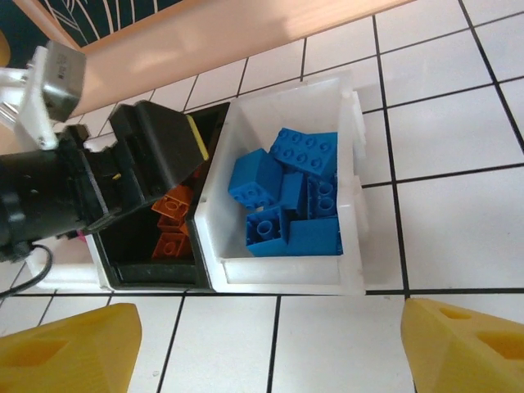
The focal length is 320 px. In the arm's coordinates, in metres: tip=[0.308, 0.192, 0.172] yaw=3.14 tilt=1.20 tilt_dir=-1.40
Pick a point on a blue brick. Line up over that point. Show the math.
Blue brick: at (255, 182)
Going straight down, the gripper lands: below the picture
Error right in the picture ≈ -0.046 m
Error up in the picture ≈ 0.148 m
Picture right, in the arm's axes = (cos(yaw), sin(yaw)) = (cos(3.14), sin(3.14)) = (-1.000, 0.002)
Picture up, in the arm's axes = (-sin(yaw), cos(yaw)) = (-0.002, -1.000)
Move = error right * picture right + error up * picture up = -0.046 * (-1.000, 0.002) + 0.148 * (-0.002, -1.000) = (0.046, -0.148) m
New position = tip + move = (0.308, 0.192) + (0.046, -0.148) = (0.354, 0.044) m
Length of the move = sqrt(0.046^2 + (-0.148)^2) = 0.155 m
Already lined up (within 0.02 m)? 0.155 >= 0.02, so no
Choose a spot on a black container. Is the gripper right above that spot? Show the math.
Black container: at (126, 245)
Going straight down, the gripper lands: below the picture
Error right in the picture ≈ -0.183 m
Error up in the picture ≈ 0.130 m
Picture right, in the arm's axes = (cos(yaw), sin(yaw)) = (cos(3.14), sin(3.14)) = (-1.000, 0.002)
Picture up, in the arm's axes = (-sin(yaw), cos(yaw)) = (-0.002, -1.000)
Move = error right * picture right + error up * picture up = -0.183 * (-1.000, 0.002) + 0.130 * (-0.002, -1.000) = (0.183, -0.130) m
New position = tip + move = (0.308, 0.192) + (0.183, -0.130) = (0.491, 0.062) m
Length of the move = sqrt(0.183^2 + (-0.130)^2) = 0.224 m
Lined up (within 0.02 m)? 0.224 >= 0.02, so no
